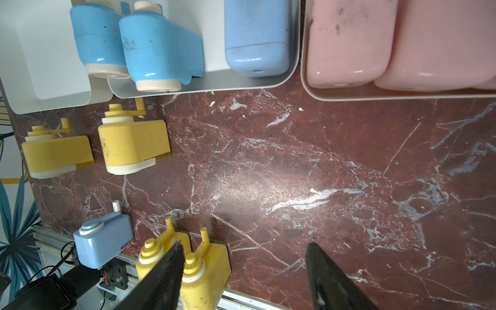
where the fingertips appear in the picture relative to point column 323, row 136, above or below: below
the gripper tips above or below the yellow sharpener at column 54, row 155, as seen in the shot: below
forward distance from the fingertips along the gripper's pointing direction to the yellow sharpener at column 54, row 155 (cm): 21.2
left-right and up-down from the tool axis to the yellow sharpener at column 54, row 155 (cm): left by 34.4, down by 5.7
